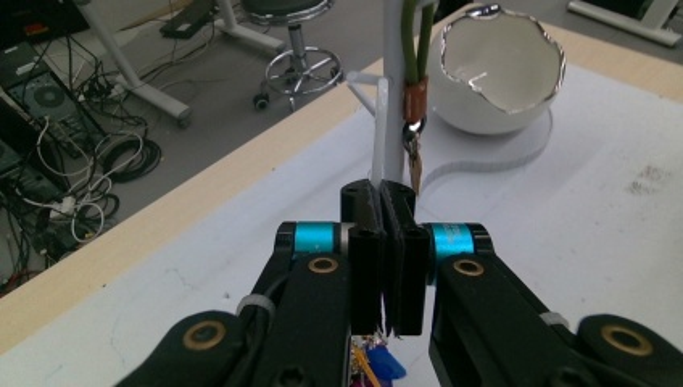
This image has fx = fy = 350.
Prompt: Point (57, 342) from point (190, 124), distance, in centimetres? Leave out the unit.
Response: 131.9

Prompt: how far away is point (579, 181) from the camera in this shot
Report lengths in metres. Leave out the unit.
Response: 0.354

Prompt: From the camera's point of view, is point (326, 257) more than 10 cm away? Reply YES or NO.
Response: NO

